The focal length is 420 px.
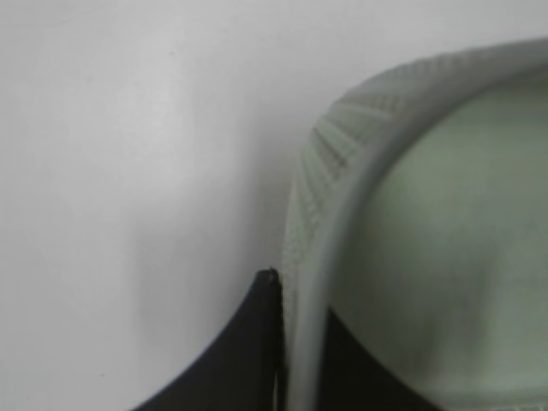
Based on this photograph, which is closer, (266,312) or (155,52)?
(266,312)

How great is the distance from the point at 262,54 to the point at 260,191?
2.36 inches

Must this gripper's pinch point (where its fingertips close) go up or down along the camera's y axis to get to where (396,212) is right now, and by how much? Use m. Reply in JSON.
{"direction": "up", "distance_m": 0.025}

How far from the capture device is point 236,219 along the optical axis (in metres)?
0.194

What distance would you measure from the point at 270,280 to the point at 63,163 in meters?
0.121

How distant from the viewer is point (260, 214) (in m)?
0.194

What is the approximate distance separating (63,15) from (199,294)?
133 millimetres

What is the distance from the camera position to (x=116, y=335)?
199 millimetres

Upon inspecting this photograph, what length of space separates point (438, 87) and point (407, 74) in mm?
15

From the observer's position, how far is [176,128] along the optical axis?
18.4cm

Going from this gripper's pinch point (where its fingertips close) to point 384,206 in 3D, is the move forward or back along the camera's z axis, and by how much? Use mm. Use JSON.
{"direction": "forward", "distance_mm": 54}

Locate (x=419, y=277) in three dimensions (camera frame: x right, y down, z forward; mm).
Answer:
(61, 36, 181)

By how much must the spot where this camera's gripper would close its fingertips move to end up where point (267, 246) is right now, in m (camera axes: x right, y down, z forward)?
(-0.006, -0.008, 0.077)

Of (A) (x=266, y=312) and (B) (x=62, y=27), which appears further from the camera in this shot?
(B) (x=62, y=27)

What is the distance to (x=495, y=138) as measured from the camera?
17.4 cm

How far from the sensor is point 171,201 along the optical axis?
7.48 inches

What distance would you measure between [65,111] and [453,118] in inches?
6.33

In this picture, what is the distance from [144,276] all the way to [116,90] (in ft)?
0.275

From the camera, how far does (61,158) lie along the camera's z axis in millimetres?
182

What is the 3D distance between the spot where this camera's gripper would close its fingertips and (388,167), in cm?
8.0

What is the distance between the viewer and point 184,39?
6.99 inches

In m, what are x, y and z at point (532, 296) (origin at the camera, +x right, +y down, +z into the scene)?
(0.114, 0.046, 0.189)

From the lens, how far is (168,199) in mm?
190

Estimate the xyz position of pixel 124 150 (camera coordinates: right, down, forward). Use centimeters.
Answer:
(-6.6, -1.9, 18.4)
